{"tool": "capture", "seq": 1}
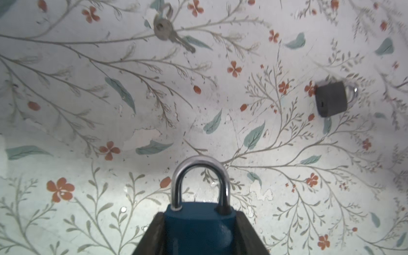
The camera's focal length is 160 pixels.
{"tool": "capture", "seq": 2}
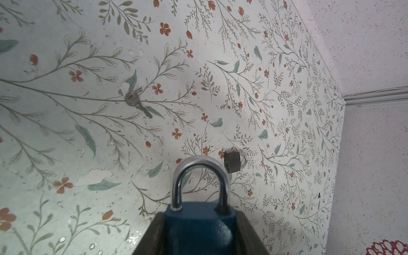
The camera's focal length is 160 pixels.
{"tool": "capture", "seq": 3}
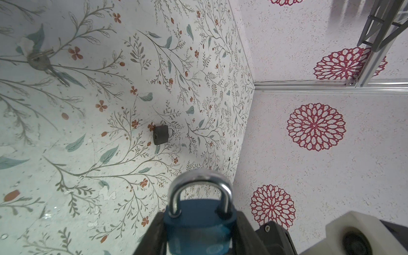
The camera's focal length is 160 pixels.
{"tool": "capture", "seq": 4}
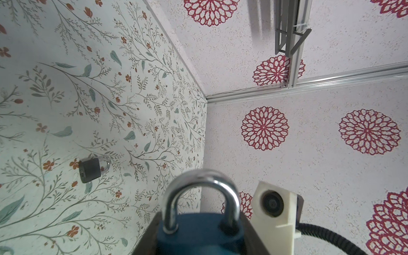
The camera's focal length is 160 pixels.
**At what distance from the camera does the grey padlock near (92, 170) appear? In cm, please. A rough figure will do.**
27 cm

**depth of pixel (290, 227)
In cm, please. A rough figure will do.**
14 cm

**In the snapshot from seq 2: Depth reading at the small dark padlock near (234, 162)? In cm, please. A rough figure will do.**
28 cm

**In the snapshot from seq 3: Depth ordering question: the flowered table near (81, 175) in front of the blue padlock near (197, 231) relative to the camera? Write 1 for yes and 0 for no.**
0

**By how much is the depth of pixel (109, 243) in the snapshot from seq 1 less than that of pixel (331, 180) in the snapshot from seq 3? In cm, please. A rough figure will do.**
49 cm

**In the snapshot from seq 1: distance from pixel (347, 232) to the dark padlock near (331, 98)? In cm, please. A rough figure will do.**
16 cm

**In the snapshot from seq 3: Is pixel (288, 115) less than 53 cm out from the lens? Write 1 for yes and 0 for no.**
0

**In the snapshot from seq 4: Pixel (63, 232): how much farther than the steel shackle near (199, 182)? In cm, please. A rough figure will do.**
17 cm

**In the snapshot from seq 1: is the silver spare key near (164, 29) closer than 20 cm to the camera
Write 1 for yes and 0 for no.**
1

